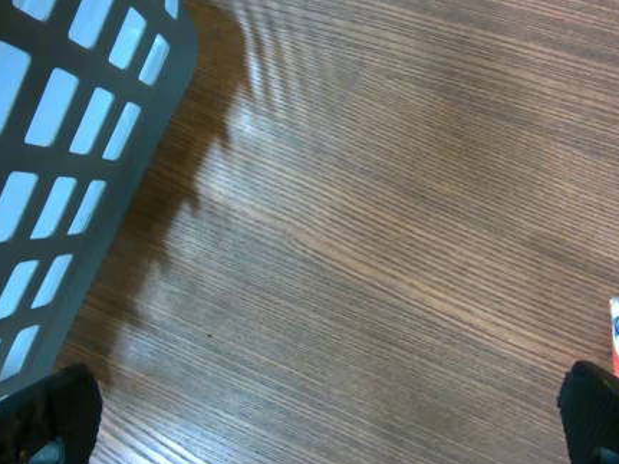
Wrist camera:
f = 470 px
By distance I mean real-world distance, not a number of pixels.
Can you measure the spot at (243, 342) to the spot at (227, 140)? Reply in plain English. -> It comes to 0.107m.
Can you tell how far the spot at (227, 140) is from the camera? Reply in plain English. -> Close to 0.251m.
how far apart the spot at (487, 38) and the spot at (204, 75)
Reply in plain English. -> Approximately 0.148m.
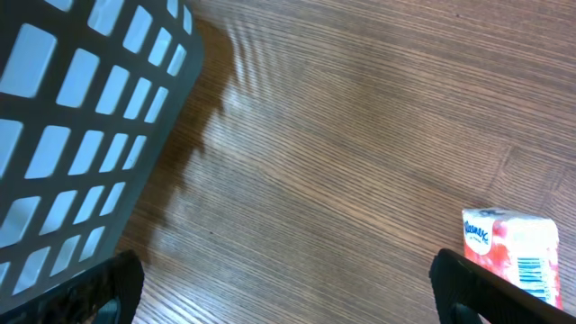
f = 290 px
Can you measure the spot at (183, 260) to the spot at (267, 41)? Reply in plain English. -> It comes to 0.200m.
Can you tell how far the spot at (392, 302) is from the camera? Reply in plain English. -> Close to 0.222m.
how far apart the spot at (392, 302) and the spot at (309, 288)
Reply in plain English. -> Approximately 0.064m.
